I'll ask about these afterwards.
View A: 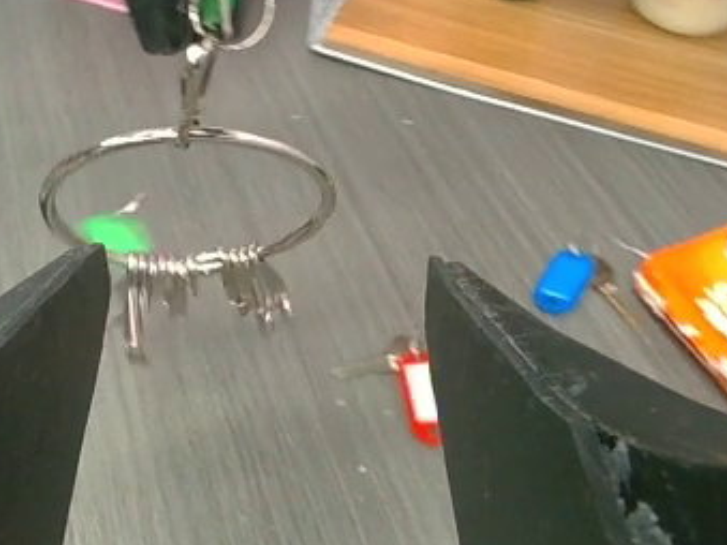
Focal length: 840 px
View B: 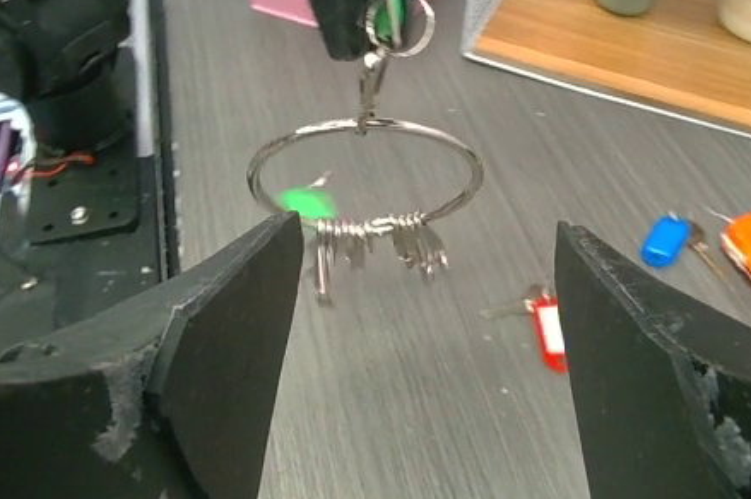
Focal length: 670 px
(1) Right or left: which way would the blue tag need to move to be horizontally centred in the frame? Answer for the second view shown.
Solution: left
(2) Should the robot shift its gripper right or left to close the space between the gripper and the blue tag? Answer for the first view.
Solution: right
